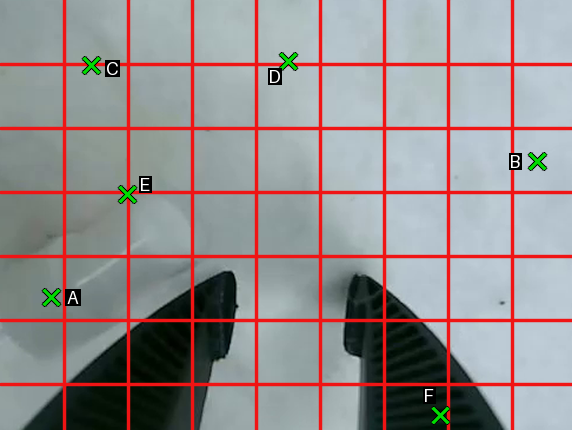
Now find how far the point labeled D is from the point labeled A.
Close to 8.0 cm.
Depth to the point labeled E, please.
Around 12.9 cm.
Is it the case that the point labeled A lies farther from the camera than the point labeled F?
Yes
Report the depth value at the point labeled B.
Around 12.4 cm.
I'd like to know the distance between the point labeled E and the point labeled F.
roughly 8.5 cm
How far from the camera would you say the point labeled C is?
Maybe 11.8 cm.
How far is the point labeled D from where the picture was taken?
11.7 cm or so.
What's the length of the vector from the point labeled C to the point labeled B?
Roughly 10.3 cm.
